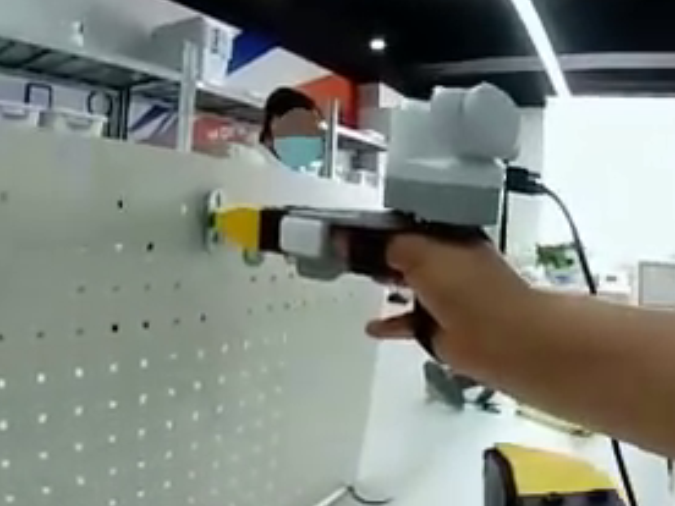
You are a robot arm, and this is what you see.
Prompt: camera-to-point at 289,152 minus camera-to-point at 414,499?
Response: The depth of the point at 289,152 exceeds that of the point at 414,499 by 4 feet.

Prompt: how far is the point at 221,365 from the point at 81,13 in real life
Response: Taking depth into account, the point at 81,13 and the point at 221,365 are 10 feet apart.

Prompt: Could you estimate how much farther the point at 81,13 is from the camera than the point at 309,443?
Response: Along the viewing axis, the point at 81,13 lies beyond the point at 309,443 by 7 feet.

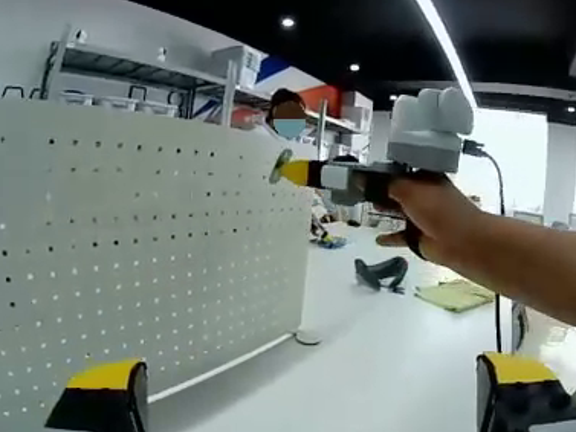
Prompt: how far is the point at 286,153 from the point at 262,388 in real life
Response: Taking depth into account, the point at 262,388 and the point at 286,153 are 1 foot apart.

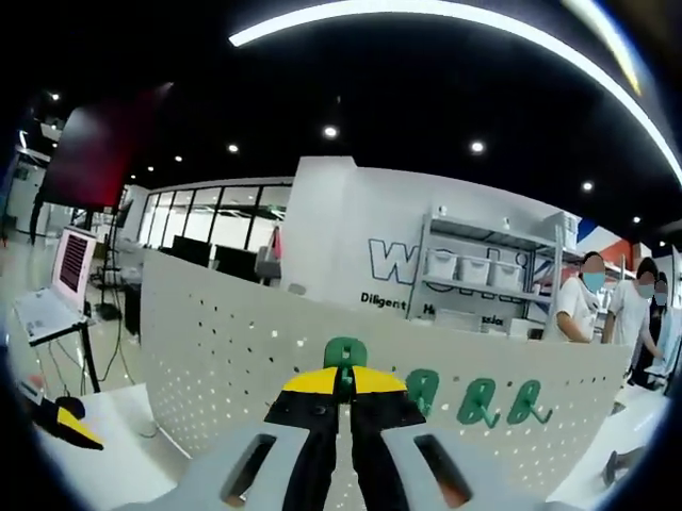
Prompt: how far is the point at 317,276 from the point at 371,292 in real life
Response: Taking depth into account, the point at 371,292 and the point at 317,276 are 2 feet apart.

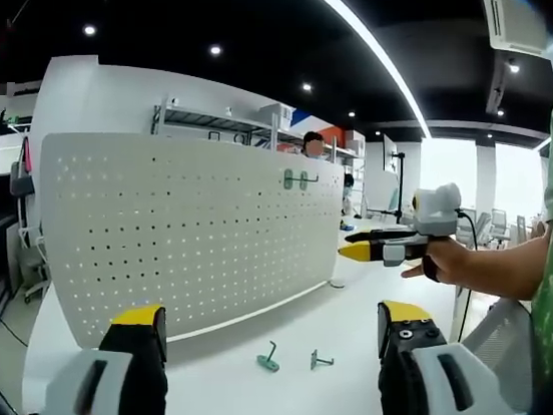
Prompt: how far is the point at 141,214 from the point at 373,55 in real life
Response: Taking depth into account, the point at 373,55 and the point at 141,214 are 11 feet apart.

